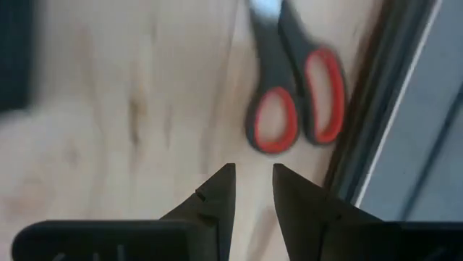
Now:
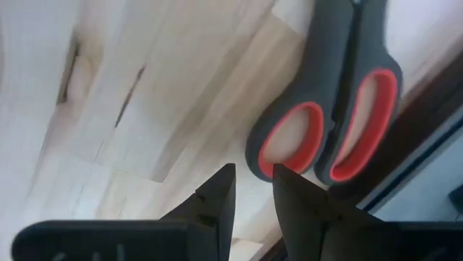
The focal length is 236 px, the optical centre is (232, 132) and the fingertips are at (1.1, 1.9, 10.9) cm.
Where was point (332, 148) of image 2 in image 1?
[309, 116]
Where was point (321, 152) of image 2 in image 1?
[302, 121]
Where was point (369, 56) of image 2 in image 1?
[301, 45]
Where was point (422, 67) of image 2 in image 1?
[354, 39]
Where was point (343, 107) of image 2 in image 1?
[302, 84]
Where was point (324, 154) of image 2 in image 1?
[306, 121]
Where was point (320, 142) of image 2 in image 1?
[296, 115]
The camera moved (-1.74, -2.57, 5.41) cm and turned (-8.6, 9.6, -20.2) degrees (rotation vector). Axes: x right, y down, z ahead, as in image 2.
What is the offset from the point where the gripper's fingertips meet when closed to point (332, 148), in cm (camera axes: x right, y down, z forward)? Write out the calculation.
Match in image 1: (309, 116)
Lens distortion: small
With the camera's turn undone = (309, 116) rotated by (8.6, -9.6, 20.2) degrees = (275, 102)
Disparity in x = 275 - 332 = -57 px
Pixels from centre = 275 - 232 = 43 px
Depth = (focal length * move right - pixels from centre * move ahead) / disparity = (236 * (-1.74) - 43 * 5.41) / (-57) = (-410.64 - 232.63) / (-57) = -643.27 / (-57) = 11.3 cm
Right of the camera = (x - centre x) * depth / focal length = (332 - 232) * 11.3 / 236 = 4.8 cm
Down from the camera = (y - centre y) * depth / focal length = (148 - 132) * 11.3 / 236 = 0.8 cm
From the fingertips = (right, down, depth) - fingertips = (4.8, 0.8, 11.3) - (1.1, 1.9, 10.9) = (3.7, -1.1, 0.4) cm
Would the fingertips close on that exact spot? maybe
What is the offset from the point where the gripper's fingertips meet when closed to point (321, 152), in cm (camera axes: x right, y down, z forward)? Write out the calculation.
Match in image 1: (302, 121)
Lens distortion: small
With the camera's turn undone = (302, 121) rotated by (8.6, -9.6, 20.2) degrees = (267, 104)
Disparity in x = 267 - 321 = -54 px
Pixels from centre = 267 - 232 = 35 px
Depth = (focal length * move right - pixels from centre * move ahead) / disparity = (236 * (-1.74) - 35 * 5.41) / (-54) = (-410.64 - 189.35) / (-54) = -599.99 / (-54) = 11.1 cm
Right of the camera = (x - centre x) * depth / focal length = (321 - 232) * 11.1 / 236 = 4.2 cm
Down from the camera = (y - centre y) * depth / focal length = (152 - 132) * 11.1 / 236 = 0.9 cm
From the fingertips = (right, down, depth) - fingertips = (4.2, 0.9, 11.1) - (1.1, 1.9, 10.9) = (3.1, -1.0, 0.2) cm
Would the fingertips close on that exact spot? maybe
